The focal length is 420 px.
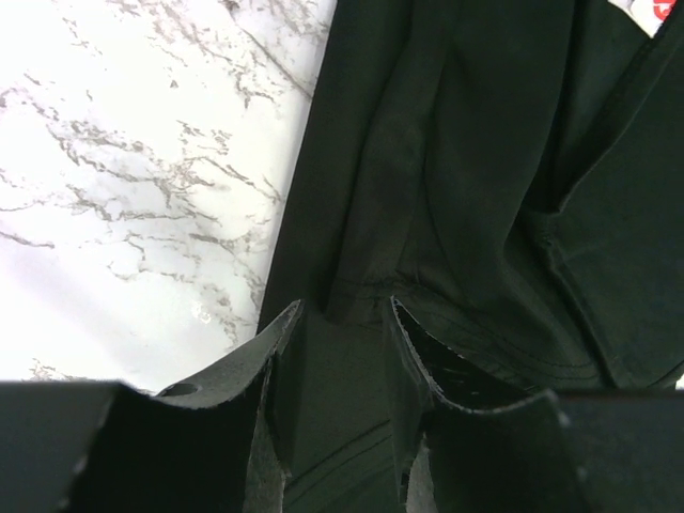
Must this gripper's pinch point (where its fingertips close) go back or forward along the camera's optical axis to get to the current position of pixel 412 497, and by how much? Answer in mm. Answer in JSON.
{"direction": "back", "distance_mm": 64}

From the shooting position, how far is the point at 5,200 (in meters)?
0.150

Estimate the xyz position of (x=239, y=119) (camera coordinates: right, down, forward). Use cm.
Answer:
(-4.3, -5.5, 16.5)

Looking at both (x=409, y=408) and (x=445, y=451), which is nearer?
(x=445, y=451)

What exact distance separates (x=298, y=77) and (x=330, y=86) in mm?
13

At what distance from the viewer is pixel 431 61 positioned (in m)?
0.173

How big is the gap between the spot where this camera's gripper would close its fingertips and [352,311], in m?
0.037

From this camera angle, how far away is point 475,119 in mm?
174

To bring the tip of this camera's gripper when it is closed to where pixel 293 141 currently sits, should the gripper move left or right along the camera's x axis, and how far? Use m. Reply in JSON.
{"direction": "left", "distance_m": 0.021}

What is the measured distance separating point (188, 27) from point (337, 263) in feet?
0.353

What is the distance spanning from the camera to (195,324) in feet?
0.571

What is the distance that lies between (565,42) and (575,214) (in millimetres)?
73

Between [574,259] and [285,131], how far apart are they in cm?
14.0

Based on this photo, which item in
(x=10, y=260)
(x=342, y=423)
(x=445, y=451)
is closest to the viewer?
(x=445, y=451)

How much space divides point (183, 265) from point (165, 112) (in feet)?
0.195

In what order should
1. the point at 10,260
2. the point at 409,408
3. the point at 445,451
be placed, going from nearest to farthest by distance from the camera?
1. the point at 445,451
2. the point at 409,408
3. the point at 10,260

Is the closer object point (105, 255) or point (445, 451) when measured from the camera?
point (445, 451)

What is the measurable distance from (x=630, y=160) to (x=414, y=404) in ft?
0.610

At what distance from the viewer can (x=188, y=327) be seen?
173 mm

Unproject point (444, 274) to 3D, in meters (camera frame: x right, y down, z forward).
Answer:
(0.043, 0.007, 0.190)

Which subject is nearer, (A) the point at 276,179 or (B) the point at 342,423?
(A) the point at 276,179

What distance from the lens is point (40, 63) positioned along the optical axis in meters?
0.146

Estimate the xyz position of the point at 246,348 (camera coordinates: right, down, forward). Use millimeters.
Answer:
(-24, 22, 100)

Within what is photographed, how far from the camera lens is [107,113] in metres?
0.153

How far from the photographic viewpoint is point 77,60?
14.8 centimetres

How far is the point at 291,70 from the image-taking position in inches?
6.56

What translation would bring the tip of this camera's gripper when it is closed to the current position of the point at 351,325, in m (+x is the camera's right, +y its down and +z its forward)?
(0.003, 0.012, 0.038)
